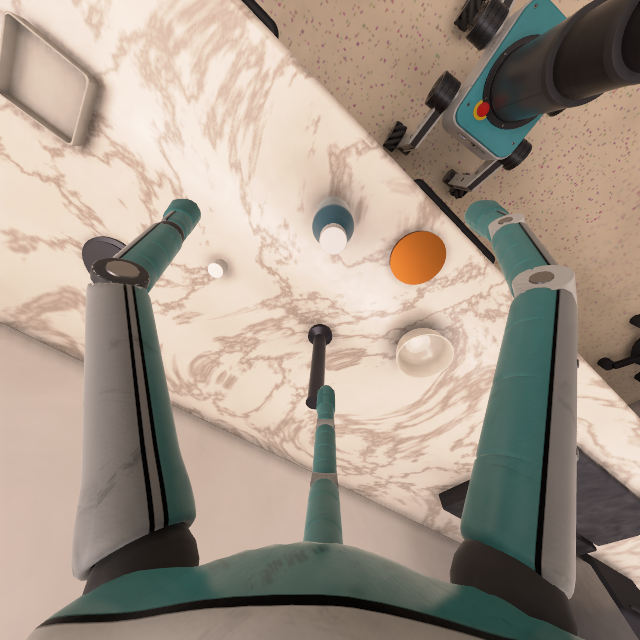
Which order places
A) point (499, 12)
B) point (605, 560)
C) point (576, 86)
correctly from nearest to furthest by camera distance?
1. point (576, 86)
2. point (499, 12)
3. point (605, 560)

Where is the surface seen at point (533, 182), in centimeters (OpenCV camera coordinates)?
(97.4, -62.7, 117.7)

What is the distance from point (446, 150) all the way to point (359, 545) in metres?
1.52

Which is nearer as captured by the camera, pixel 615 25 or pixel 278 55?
pixel 278 55

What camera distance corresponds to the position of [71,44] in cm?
33.8

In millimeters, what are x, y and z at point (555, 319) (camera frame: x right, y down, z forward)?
(58, 0, 63)

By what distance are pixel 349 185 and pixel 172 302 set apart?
41.1 centimetres

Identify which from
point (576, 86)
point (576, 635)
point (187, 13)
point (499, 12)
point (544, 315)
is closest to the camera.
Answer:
point (576, 635)

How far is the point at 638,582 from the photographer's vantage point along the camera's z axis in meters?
1.19

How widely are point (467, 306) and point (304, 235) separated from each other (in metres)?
0.34

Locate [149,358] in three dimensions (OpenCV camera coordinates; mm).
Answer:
(-41, 9, 62)

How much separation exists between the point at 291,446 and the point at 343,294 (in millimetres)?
515

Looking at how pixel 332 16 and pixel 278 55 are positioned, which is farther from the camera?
pixel 332 16

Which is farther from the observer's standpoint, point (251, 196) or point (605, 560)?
point (605, 560)

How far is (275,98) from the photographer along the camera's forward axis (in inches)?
14.07

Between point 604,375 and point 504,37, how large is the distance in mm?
2087

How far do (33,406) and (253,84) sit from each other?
70.6 centimetres

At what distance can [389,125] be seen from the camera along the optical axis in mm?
1093

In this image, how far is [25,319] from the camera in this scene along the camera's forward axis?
1.863 feet

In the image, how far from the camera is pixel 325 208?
0.32 meters

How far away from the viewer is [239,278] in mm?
497

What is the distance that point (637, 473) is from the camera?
762 millimetres

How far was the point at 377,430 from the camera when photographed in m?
0.71
